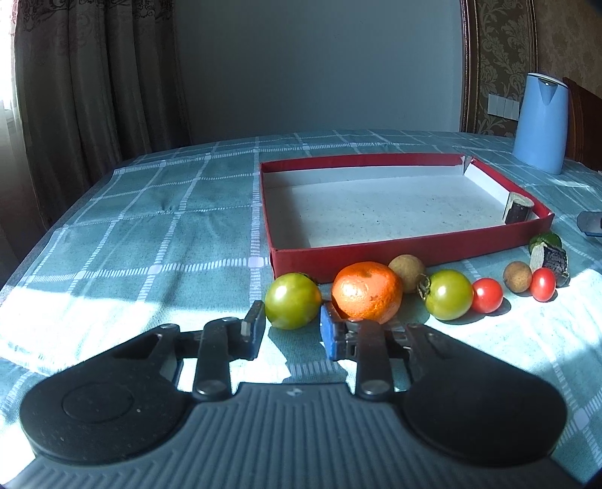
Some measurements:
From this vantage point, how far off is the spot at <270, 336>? About 16.3 centimeters.
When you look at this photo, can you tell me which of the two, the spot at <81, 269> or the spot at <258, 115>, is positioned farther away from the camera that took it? The spot at <258, 115>.
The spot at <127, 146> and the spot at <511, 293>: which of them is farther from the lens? Probably the spot at <127, 146>.
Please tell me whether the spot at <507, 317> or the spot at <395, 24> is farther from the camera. That's the spot at <395, 24>.
